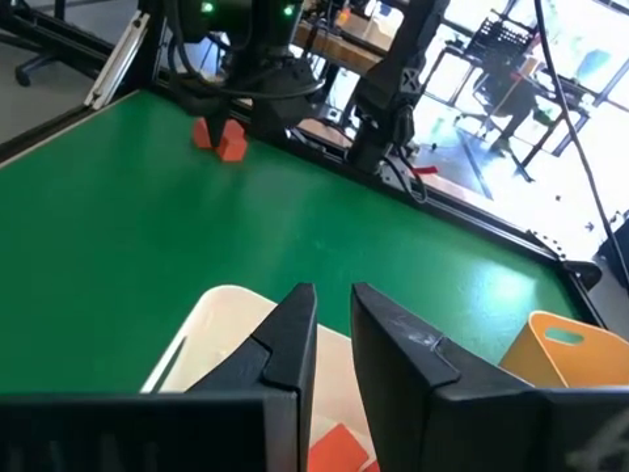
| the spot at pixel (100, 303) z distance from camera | 317 mm |
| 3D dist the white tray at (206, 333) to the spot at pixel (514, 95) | 4074 mm |
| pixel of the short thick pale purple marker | no short thick pale purple marker visible |
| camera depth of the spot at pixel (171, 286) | 356 mm |
